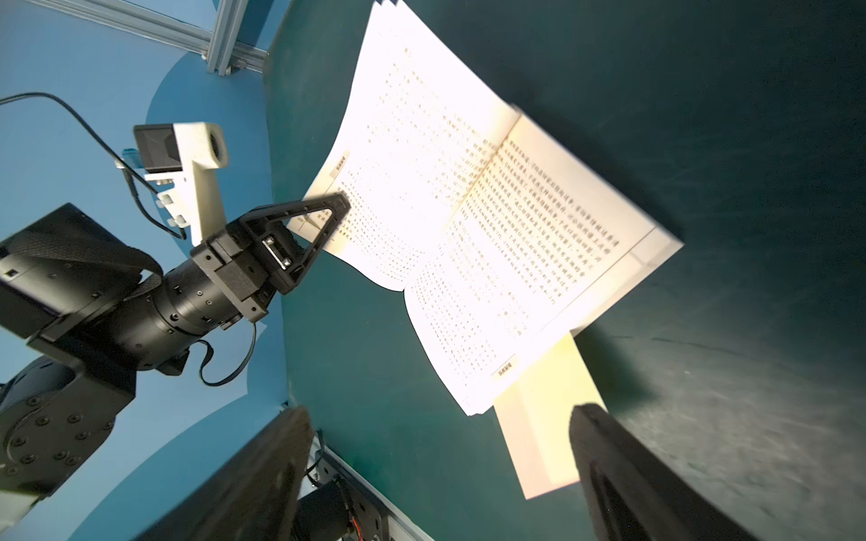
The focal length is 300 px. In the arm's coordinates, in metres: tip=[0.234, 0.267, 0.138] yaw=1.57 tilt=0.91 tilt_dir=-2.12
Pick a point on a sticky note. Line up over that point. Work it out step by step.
Sticky note: pixel (548, 411)
Going straight down, the gripper lands at: (592, 348)
Gap right in the picture ≈ -0.020 m
Gap up in the picture ≈ -0.039 m
Picture right, in the arm's axes = (cos(yaw), sin(yaw)) = (cos(1.57), sin(1.57)) = (0.001, 1.000)
Picture up, in the arm's axes = (-sin(yaw), cos(yaw)) = (-1.000, 0.001)
Move = gap right * picture right + gap up * picture up = -0.020 * (0.001, 1.000) + (-0.039) * (-1.000, 0.001) = (0.039, -0.020) m
Goal = tip + move = (0.234, 0.267) + (0.039, -0.020) = (0.273, 0.247) m
Length of the move = sqrt(0.039^2 + (-0.020)^2) = 0.044 m
Already lined up (within 0.02 m)? 0.044 >= 0.02, so no
